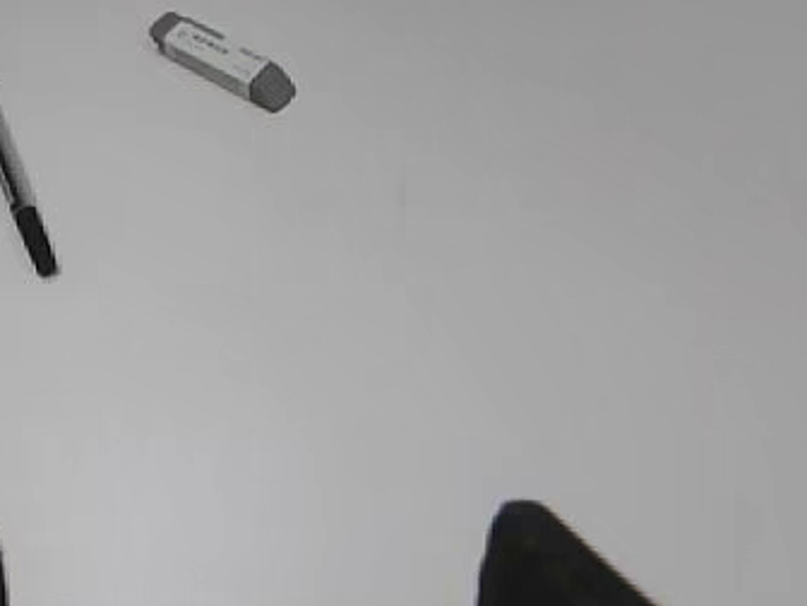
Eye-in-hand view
To drag the eraser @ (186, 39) toward the middle of the image, which side of it do you hold, right or left? right
Which half, bottom or top, does the eraser occupy after the frame is given a three-quarter turn anticlockwise? top
